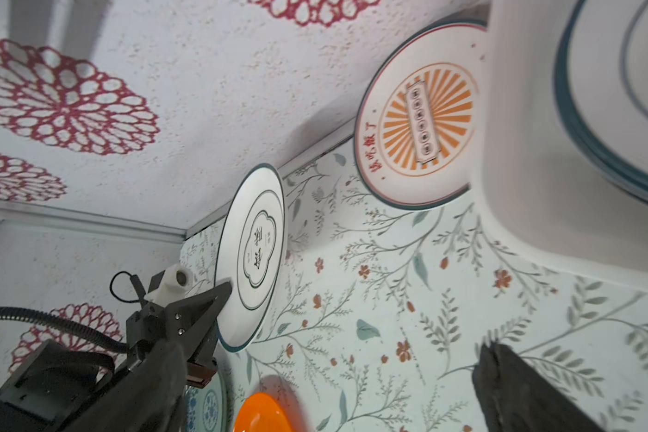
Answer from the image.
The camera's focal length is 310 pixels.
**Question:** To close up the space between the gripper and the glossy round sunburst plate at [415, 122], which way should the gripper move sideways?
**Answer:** right

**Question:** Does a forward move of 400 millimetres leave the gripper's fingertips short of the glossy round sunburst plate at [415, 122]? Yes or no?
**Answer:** no

